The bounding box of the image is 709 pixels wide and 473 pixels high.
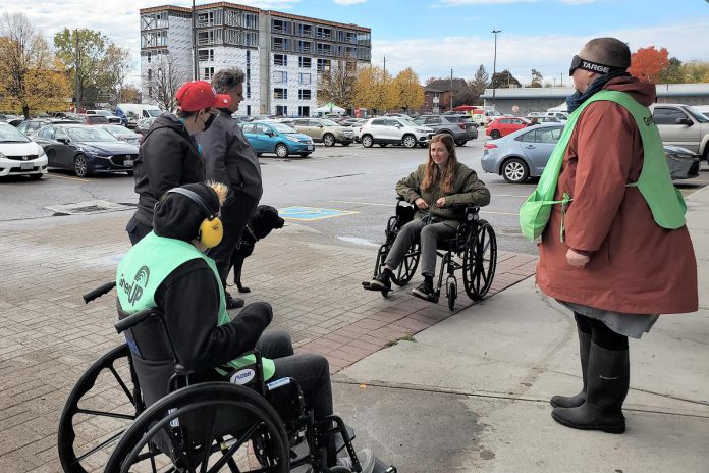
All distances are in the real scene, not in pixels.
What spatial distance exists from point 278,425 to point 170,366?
451mm

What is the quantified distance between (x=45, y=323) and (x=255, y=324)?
3.54 metres

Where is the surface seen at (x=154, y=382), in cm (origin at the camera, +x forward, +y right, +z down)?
(245, -75, 54)

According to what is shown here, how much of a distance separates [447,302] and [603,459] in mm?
2808

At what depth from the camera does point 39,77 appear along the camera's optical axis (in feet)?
133

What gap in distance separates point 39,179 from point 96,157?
59.7 inches

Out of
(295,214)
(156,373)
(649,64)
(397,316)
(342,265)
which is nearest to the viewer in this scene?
(156,373)

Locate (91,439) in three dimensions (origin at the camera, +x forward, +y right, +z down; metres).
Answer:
(3.46, -1.39, 1.07)

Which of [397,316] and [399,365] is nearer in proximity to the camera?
[399,365]

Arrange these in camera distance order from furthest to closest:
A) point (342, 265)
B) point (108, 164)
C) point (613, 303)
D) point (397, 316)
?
point (108, 164), point (342, 265), point (397, 316), point (613, 303)

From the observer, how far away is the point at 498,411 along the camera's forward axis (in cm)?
376

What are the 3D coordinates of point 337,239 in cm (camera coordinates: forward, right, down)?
(928, -24, 4)

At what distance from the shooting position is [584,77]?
3281 millimetres

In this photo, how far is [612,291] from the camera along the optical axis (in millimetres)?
3158

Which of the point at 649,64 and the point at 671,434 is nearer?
the point at 671,434

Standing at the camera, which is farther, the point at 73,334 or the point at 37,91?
the point at 37,91

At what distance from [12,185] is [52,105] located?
29715mm

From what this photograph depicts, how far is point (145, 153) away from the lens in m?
4.08

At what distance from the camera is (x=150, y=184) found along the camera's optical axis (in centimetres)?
409

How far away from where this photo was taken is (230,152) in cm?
510

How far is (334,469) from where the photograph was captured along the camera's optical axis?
266cm

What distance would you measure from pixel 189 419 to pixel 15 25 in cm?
4549

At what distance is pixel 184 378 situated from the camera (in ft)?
7.73
